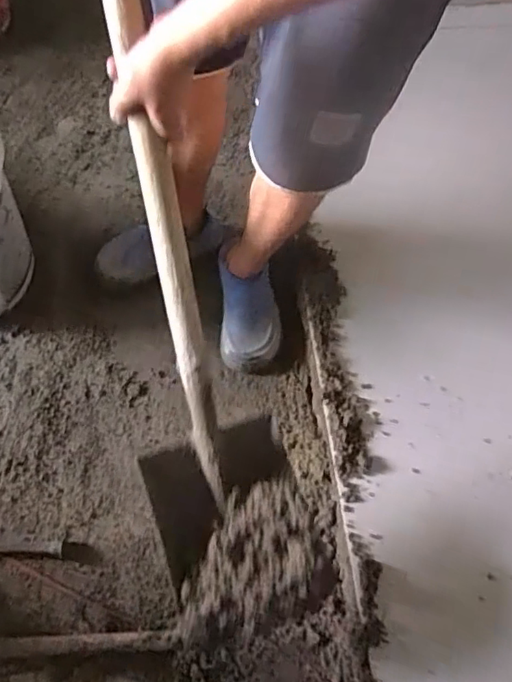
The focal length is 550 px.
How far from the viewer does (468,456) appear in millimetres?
933

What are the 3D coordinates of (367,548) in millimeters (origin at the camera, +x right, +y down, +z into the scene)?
(156, 304, 859)

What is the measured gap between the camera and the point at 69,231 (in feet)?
3.515

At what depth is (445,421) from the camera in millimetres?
950

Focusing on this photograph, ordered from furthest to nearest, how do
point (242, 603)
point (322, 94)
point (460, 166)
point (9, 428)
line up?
1. point (460, 166)
2. point (9, 428)
3. point (242, 603)
4. point (322, 94)

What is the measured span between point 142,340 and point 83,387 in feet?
0.450

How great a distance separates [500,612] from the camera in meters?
0.866

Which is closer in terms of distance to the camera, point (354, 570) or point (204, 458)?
point (204, 458)

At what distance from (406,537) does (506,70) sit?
112.5cm

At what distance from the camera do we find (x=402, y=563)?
0.861 m

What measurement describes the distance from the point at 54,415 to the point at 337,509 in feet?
1.623

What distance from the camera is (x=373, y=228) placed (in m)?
1.405

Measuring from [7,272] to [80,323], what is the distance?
0.164 m

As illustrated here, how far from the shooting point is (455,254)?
4.379 feet

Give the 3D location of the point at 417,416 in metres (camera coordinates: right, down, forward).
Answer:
(0.254, 0.120, 0.947)

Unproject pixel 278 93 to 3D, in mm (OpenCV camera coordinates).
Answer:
(22, -281, 616)

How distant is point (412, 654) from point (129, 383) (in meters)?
0.587

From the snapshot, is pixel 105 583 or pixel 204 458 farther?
pixel 105 583

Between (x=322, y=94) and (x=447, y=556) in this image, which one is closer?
(x=322, y=94)

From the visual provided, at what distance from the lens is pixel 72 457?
909 mm

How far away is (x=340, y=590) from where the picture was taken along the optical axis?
2.815 feet

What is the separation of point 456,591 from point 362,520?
0.527 feet

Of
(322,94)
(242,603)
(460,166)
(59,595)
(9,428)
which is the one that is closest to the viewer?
(322,94)
